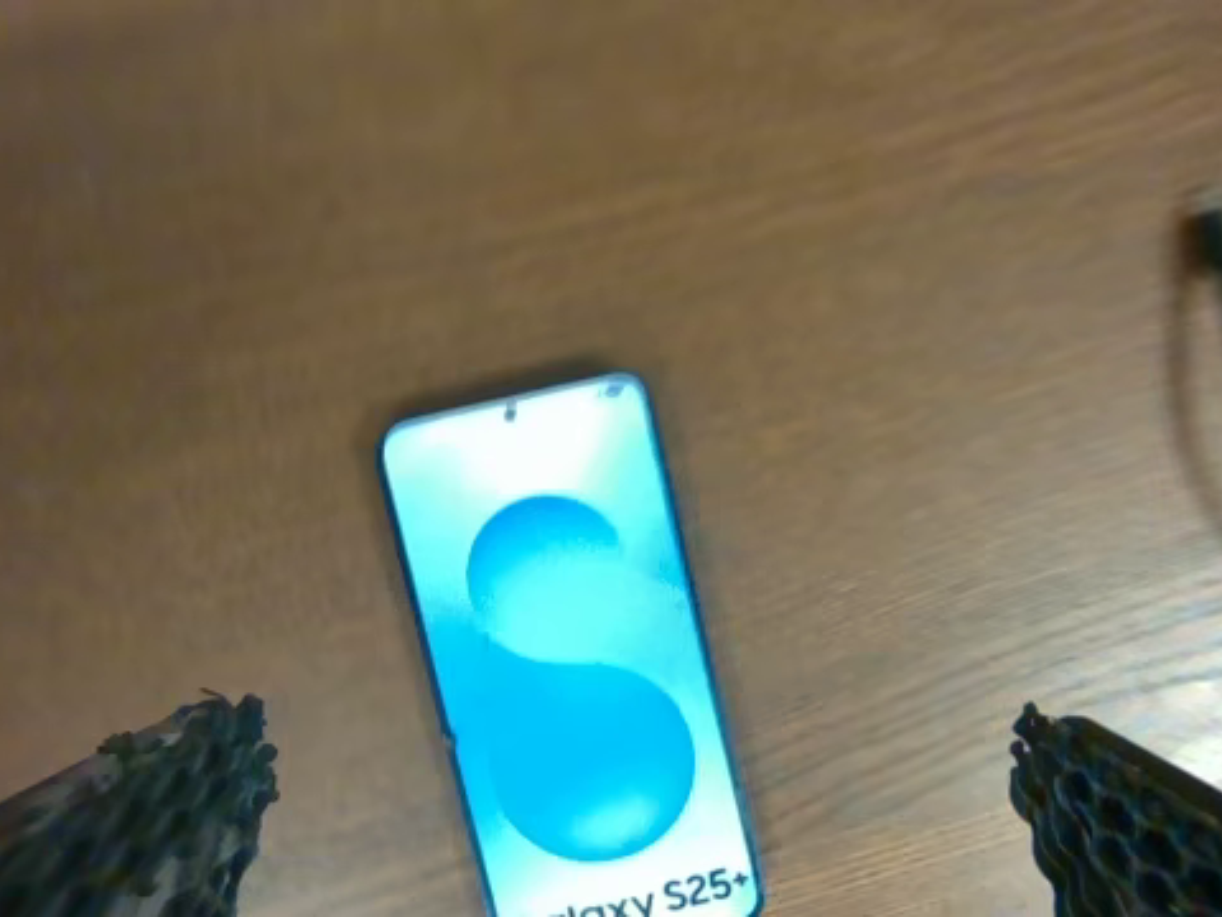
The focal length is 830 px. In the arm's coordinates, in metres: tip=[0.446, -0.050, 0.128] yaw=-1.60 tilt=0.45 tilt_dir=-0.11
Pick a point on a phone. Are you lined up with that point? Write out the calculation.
Phone: at (548, 582)
Where the gripper would land: (638, 580)
Gap right in the picture: about -0.025 m
Gap up in the picture: about -0.001 m
Picture right, in the arm's axes = (cos(yaw), sin(yaw)) = (cos(-1.60), sin(-1.60)) = (-0.029, -1.000)
Picture up, in the arm's axes = (-sin(yaw), cos(yaw)) = (1.000, -0.029)
Move = gap right * picture right + gap up * picture up = -0.025 * (-0.029, -1.000) + (-0.001) * (1.000, -0.029) = (0.000, 0.025) m
Goal = tip + move = (0.446, -0.050) + (0.000, 0.025) = (0.446, -0.025) m
Length of the move = sqrt(0.000^2 + 0.025^2) = 0.025 m
Lined up (within 0.02 m)? 0.025 >= 0.02, so no
